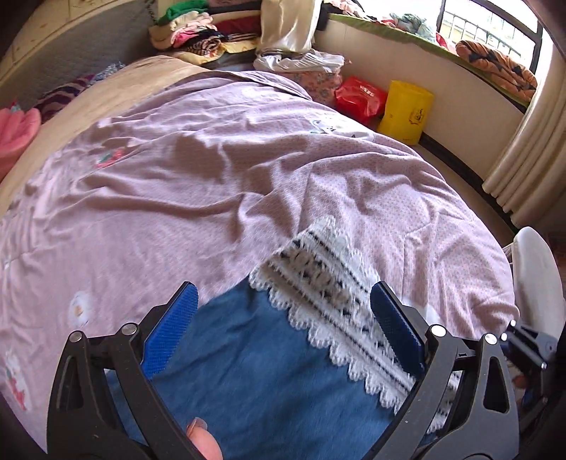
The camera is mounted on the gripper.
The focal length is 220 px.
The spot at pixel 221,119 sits 0.267 meters from the camera.
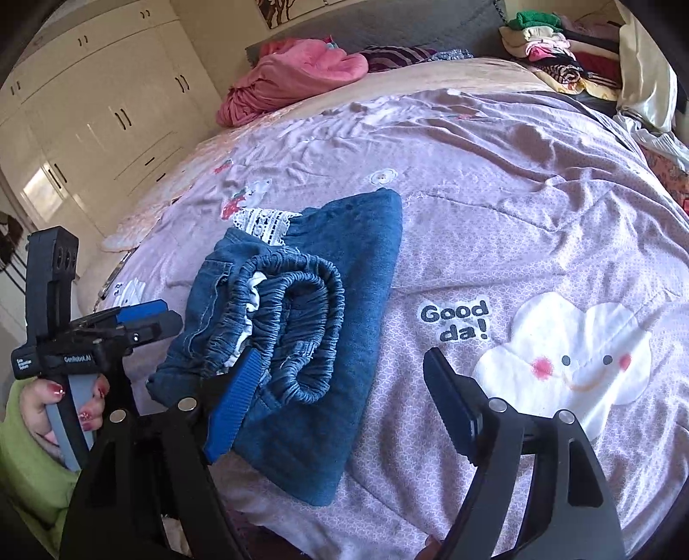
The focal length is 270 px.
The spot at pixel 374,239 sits 0.186 meters from the camera.
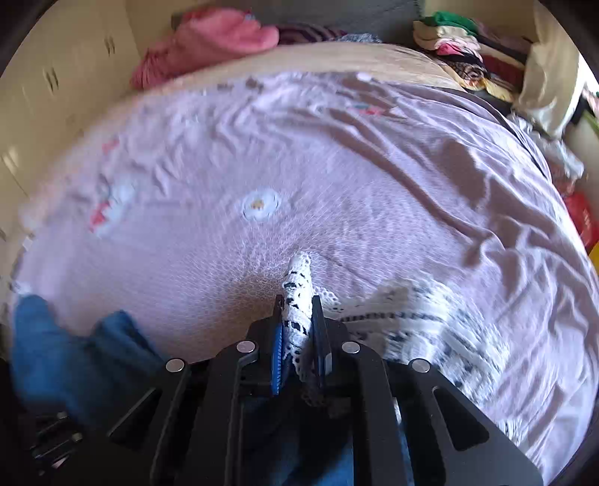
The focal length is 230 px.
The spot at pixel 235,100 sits 0.346 meters from the camera.
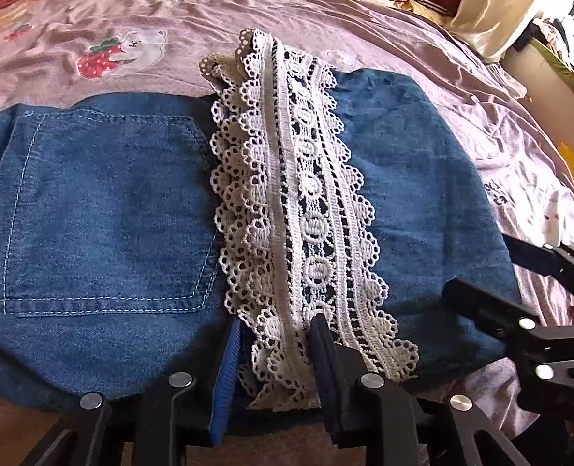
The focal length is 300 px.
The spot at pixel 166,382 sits 0.071 meters from the camera.
